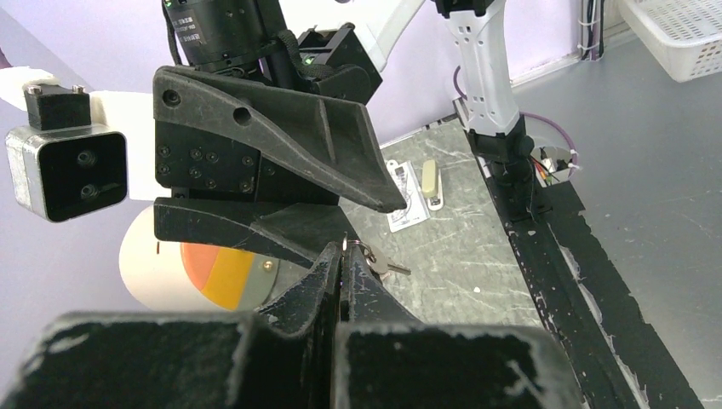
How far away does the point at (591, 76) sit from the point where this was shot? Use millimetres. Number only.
746
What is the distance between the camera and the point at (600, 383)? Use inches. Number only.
17
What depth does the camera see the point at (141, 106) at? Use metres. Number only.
0.19
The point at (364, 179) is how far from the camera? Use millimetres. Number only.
151
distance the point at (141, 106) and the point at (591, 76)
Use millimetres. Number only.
838
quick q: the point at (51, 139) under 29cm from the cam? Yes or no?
Yes.
